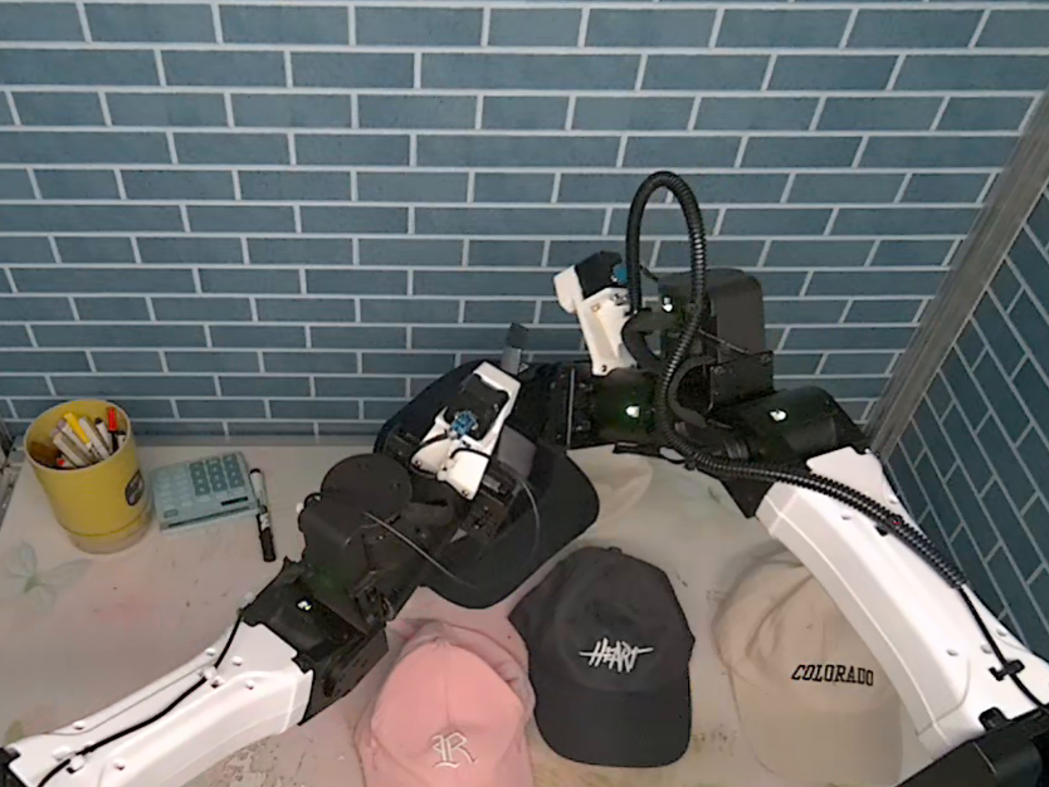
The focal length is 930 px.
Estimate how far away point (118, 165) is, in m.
0.971
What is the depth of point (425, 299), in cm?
110.0
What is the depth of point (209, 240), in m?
1.035
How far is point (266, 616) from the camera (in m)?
0.602
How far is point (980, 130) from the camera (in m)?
0.945
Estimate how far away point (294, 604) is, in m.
0.618
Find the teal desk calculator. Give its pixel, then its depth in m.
(189, 493), 1.149 m
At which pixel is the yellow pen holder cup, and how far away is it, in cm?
(82, 455), 107.0 cm
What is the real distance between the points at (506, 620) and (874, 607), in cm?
55.0
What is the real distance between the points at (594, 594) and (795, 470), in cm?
43.7
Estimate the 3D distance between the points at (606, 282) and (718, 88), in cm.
36.0
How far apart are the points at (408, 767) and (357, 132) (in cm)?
63.7
